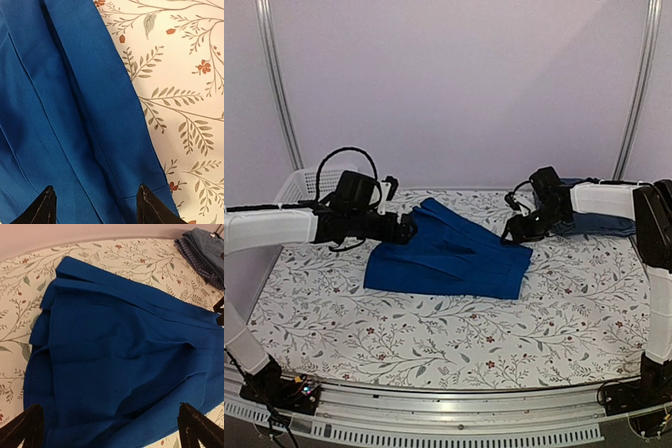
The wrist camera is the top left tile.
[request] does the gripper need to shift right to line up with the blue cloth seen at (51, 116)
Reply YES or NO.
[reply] NO
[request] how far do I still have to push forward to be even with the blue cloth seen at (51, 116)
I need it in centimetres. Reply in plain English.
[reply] 6.4 cm ahead.
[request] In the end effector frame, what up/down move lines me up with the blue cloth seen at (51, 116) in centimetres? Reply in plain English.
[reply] The blue cloth seen at (51, 116) is 2.2 cm up.
